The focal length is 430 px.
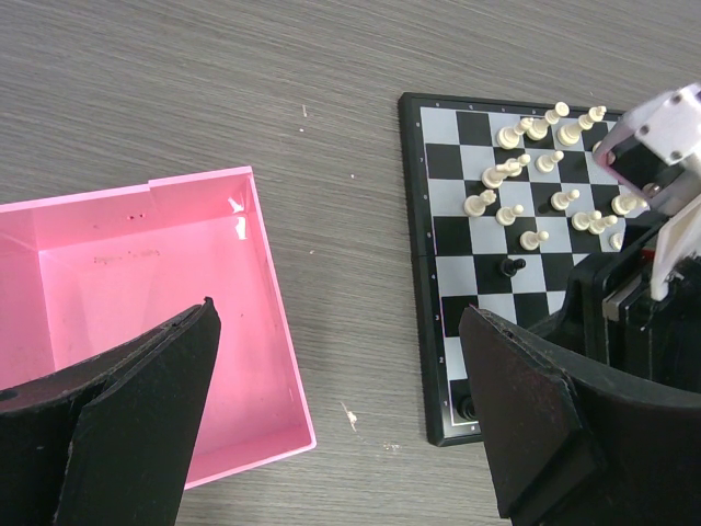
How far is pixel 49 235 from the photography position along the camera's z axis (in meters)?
0.265

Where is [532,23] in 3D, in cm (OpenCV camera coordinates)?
(18.1, -24.2, 42.6)

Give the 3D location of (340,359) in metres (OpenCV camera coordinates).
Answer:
(-0.009, 0.070, 0.321)

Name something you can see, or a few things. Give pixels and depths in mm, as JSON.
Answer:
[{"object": "pink box", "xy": [131, 274], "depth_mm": 298}]

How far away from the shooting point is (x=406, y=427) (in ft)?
1.056

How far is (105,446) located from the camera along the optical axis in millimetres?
78

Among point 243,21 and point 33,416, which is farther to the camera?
point 243,21

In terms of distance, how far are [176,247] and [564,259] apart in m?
0.311

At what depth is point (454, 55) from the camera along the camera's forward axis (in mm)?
397

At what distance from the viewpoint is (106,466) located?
7.9 centimetres

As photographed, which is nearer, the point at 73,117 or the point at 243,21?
the point at 73,117

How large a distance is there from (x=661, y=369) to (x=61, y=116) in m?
0.397

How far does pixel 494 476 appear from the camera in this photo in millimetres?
119

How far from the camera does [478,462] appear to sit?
329 mm

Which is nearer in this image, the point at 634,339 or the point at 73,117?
the point at 634,339

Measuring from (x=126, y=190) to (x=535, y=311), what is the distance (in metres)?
0.305

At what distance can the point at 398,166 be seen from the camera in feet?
1.189

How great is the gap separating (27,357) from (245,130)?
21.2 centimetres
